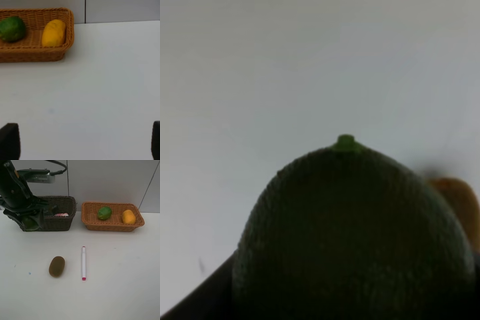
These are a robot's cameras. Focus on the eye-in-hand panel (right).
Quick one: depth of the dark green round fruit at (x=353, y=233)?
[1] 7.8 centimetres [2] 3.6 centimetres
1
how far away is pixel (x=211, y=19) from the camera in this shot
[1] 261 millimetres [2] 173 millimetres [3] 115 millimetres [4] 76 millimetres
1
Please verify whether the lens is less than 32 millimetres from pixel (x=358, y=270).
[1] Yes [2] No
2
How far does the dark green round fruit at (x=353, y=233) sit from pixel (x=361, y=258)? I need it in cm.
0.5 centimetres
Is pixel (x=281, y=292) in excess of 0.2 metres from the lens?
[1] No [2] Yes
1
